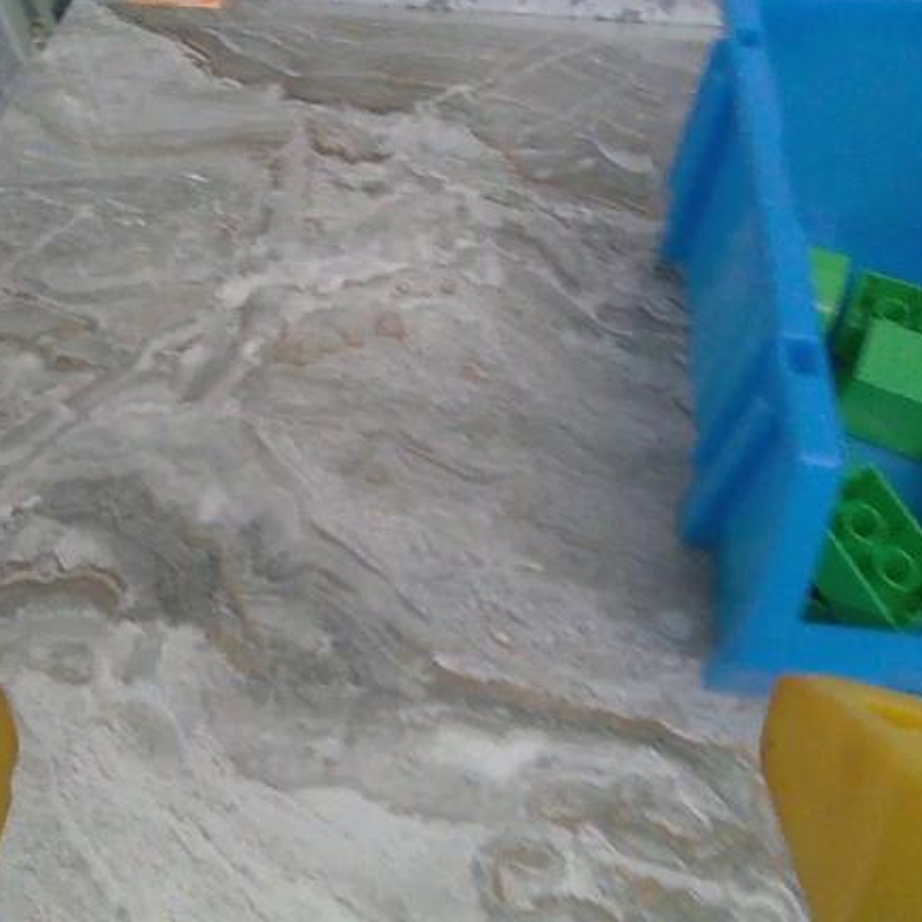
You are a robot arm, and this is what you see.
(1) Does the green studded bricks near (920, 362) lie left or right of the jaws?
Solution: right
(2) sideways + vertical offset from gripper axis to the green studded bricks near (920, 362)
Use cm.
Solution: right by 19.7, down by 4.0
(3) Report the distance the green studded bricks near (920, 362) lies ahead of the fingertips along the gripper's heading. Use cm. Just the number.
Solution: 21.3
